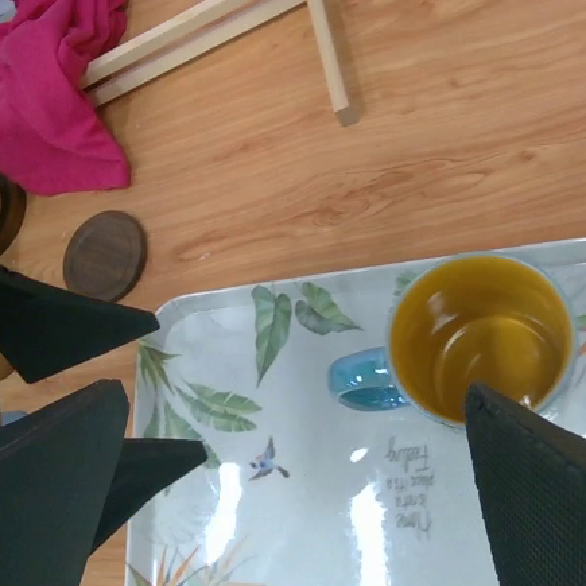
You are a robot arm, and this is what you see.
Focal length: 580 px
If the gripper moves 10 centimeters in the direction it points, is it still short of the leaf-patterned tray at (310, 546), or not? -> No
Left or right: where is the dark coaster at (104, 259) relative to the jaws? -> Left
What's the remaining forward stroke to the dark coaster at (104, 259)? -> Approx. 29.3 centimeters
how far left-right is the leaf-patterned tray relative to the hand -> Right 0.5 centimeters
